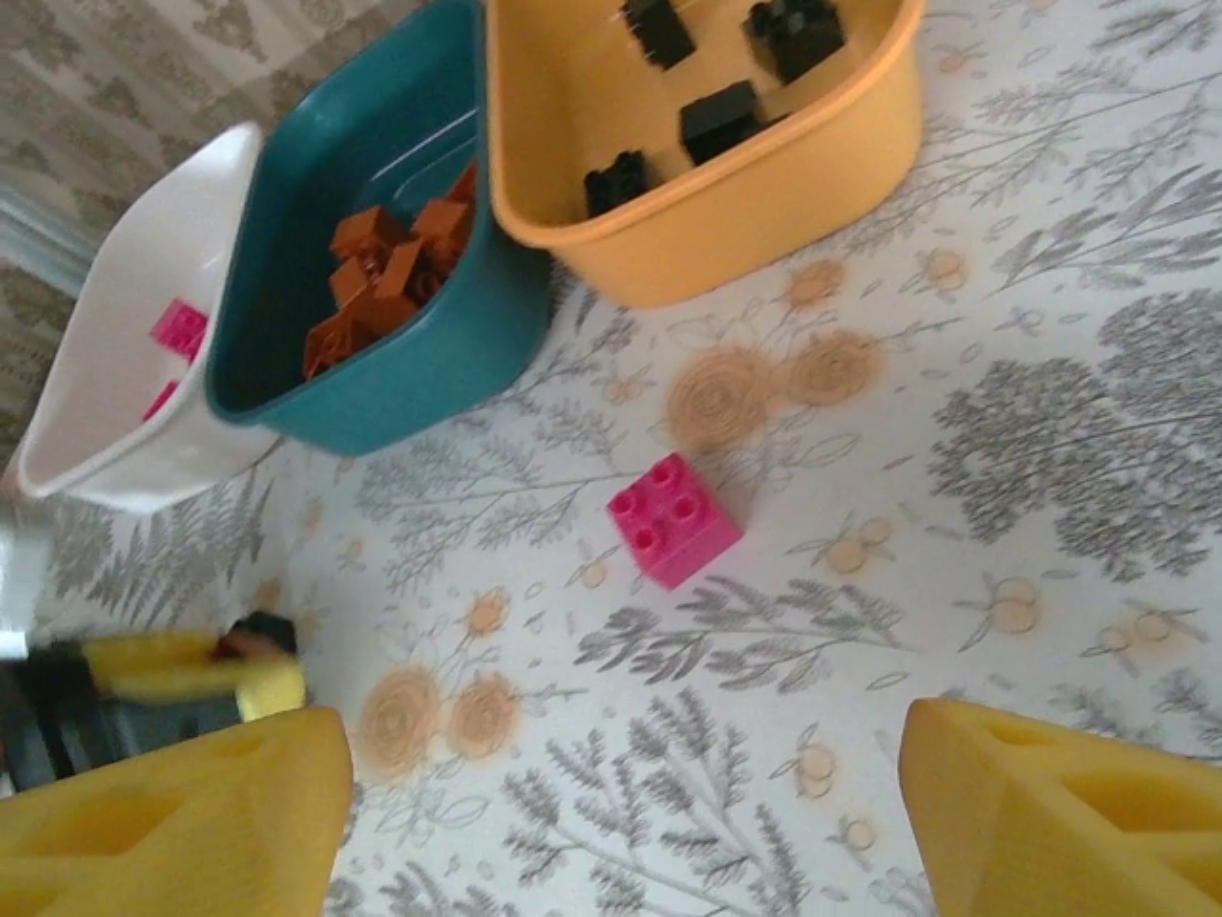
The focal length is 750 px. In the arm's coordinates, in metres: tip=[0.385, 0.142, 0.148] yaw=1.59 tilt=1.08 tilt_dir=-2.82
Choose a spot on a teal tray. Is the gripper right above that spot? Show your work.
Teal tray: at (421, 383)
Where the gripper would land: (879, 831)
Error right in the picture ~ -0.141 m
Error up in the picture ~ 0.172 m
Picture right, in the arm's axes = (cos(yaw), sin(yaw)) = (cos(1.59), sin(1.59)) = (-0.019, 1.000)
Picture up, in the arm's axes = (-sin(yaw), cos(yaw)) = (-1.000, -0.019)
Move = error right * picture right + error up * picture up = -0.141 * (-0.019, 1.000) + 0.172 * (-1.000, -0.019) = (-0.169, -0.144) m
Goal = tip + move = (0.385, 0.142) + (-0.169, -0.144) = (0.216, -0.002) m
Length of the move = sqrt((-0.169)**2 + (-0.144)**2) = 0.222 m
Lined up (within 0.02 m)? 0.222 >= 0.02, so no
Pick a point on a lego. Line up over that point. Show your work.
Lego: at (673, 514)
Where the gripper would land: (879, 831)
Error right in the picture ~ -0.039 m
Error up in the picture ~ 0.092 m
Picture right, in the arm's axes = (cos(yaw), sin(yaw)) = (cos(1.59), sin(1.59)) = (-0.019, 1.000)
Picture up, in the arm's axes = (-sin(yaw), cos(yaw)) = (-1.000, -0.019)
Move = error right * picture right + error up * picture up = -0.039 * (-0.019, 1.000) + 0.092 * (-1.000, -0.019) = (-0.091, -0.041) m
Goal = tip + move = (0.385, 0.142) + (-0.091, -0.041) = (0.294, 0.101) m
Length of the move = sqrt((-0.091)**2 + (-0.041)**2) = 0.100 m
Lined up to begin with (within 0.02 m)? 0.100 >= 0.02, so no
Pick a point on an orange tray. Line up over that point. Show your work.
Orange tray: at (762, 211)
Where the gripper would land: (879, 831)
Error right in the picture ~ 0.009 m (measured parallel to the ground, though from here the point appears left of the landing spot)
Error up in the picture ~ 0.188 m
Picture right, in the arm's axes = (cos(yaw), sin(yaw)) = (cos(1.59), sin(1.59)) = (-0.019, 1.000)
Picture up, in the arm's axes = (-sin(yaw), cos(yaw)) = (-1.000, -0.019)
Move = error right * picture right + error up * picture up = 0.009 * (-0.019, 1.000) + 0.188 * (-1.000, -0.019) = (-0.188, 0.005) m
Goal = tip + move = (0.385, 0.142) + (-0.188, 0.005) = (0.197, 0.147) m
Length of the move = sqrt((-0.188)**2 + 0.005**2) = 0.188 m
Lined up to begin with (within 0.02 m)? 0.188 >= 0.02, so no
